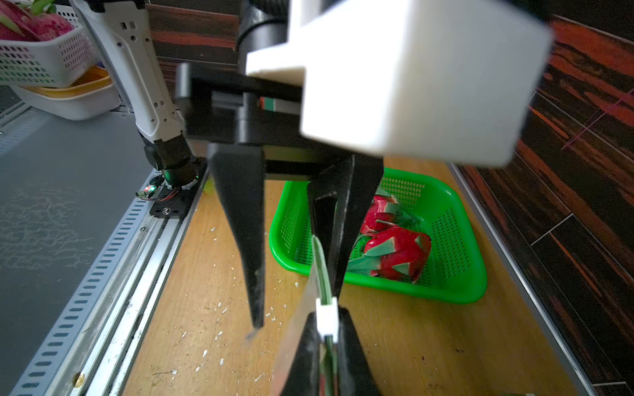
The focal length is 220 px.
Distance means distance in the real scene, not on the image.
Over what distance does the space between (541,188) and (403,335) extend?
0.408 metres

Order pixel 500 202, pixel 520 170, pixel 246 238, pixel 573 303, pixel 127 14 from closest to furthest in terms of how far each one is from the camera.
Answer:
pixel 246 238
pixel 127 14
pixel 573 303
pixel 520 170
pixel 500 202

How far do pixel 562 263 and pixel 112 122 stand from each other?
3.783ft

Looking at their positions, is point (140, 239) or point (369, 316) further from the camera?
point (140, 239)

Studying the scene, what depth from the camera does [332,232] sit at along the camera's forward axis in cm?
11.6

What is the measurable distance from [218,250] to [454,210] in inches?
19.47

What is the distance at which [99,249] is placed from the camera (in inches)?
16.59

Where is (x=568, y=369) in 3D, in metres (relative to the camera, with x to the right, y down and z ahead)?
(0.434, 0.284, 0.388)

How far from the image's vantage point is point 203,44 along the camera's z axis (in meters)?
0.617

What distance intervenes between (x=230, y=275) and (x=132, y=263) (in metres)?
0.181

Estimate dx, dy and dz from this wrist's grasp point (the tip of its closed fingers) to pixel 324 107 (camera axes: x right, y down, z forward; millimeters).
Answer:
(0, -67, -52)

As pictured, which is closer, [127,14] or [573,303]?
[127,14]

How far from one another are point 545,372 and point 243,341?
517 mm

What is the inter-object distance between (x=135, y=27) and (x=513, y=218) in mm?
798

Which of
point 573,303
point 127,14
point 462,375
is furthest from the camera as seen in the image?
point 573,303

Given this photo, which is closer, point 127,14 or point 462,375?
point 127,14

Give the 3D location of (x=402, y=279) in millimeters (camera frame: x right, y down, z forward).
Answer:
(138, 130, 375)

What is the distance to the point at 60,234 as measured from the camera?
0.430 m

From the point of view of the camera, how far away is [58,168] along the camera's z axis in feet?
1.727

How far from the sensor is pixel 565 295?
16.61 inches

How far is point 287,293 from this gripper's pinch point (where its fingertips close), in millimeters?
343

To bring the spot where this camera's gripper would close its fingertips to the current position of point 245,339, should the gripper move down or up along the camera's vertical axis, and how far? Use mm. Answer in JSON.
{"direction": "down", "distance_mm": 166}

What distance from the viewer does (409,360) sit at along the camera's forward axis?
367 mm

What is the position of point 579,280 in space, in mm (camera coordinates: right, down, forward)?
(468, 143, 400)

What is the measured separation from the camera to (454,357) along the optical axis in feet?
1.240

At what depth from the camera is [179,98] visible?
3.22 inches

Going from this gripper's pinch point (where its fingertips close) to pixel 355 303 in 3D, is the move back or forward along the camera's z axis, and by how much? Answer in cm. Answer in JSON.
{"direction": "forward", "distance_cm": 31.9}
